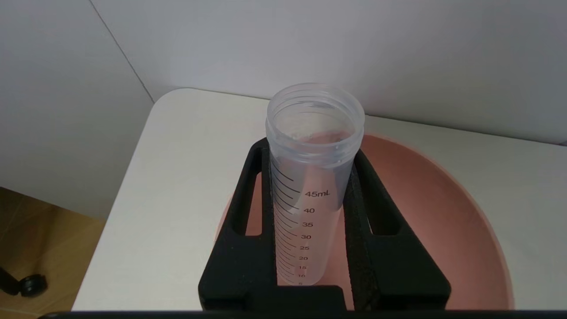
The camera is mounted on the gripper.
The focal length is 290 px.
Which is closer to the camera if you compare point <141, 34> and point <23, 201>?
point <141, 34>
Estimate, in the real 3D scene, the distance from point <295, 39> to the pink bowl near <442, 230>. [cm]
approximately 15.6 cm
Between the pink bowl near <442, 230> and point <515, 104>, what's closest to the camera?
the pink bowl near <442, 230>
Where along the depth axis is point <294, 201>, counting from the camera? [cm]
approximately 11.0 cm
